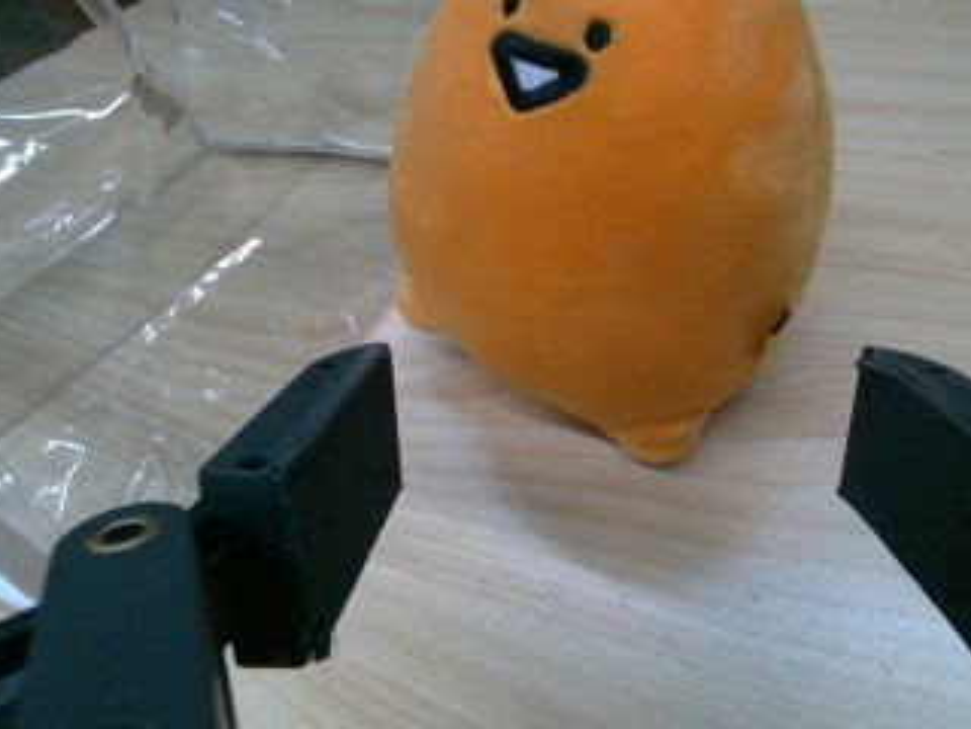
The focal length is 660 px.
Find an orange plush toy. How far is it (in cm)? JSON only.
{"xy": [611, 153], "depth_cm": 13.2}
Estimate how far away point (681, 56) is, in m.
0.12
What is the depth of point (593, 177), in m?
0.14
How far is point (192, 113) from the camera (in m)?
0.36
